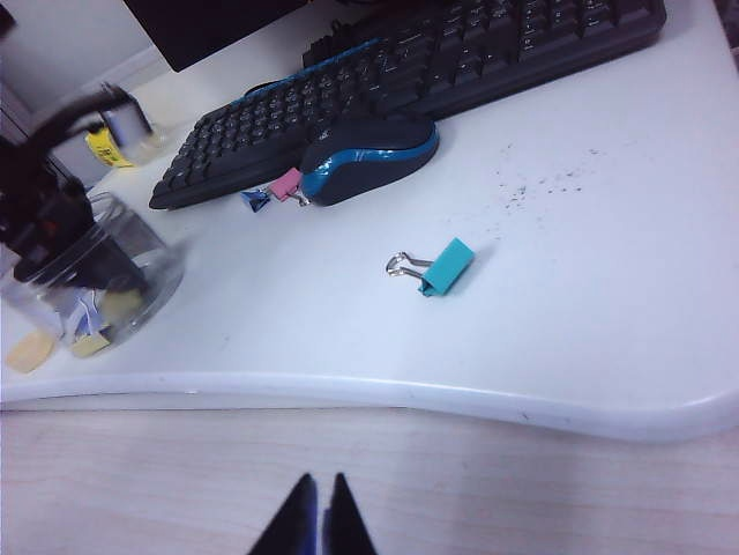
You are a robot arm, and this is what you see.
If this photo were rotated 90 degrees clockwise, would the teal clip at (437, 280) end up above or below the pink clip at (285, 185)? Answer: below
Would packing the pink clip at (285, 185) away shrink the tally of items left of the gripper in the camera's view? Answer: yes
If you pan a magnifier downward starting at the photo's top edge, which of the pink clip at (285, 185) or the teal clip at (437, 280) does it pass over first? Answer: the pink clip
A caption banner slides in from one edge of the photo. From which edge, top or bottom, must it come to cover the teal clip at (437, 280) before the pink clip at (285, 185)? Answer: bottom
